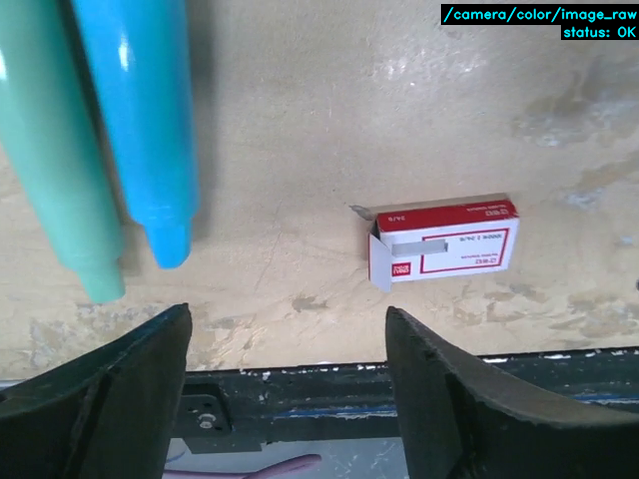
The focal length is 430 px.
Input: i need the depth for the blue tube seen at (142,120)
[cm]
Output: approximately 15.0 cm
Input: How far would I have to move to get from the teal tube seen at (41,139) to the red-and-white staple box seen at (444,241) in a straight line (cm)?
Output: approximately 18.0 cm
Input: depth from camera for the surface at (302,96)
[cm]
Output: approximately 17.9 cm
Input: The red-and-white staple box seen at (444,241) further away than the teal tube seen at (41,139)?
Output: yes
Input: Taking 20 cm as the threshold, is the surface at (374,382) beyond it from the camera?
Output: yes
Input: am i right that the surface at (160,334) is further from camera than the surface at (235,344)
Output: no
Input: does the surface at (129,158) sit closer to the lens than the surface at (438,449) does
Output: no
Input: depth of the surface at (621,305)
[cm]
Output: approximately 27.9 cm
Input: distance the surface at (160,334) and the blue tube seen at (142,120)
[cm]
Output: approximately 8.0 cm
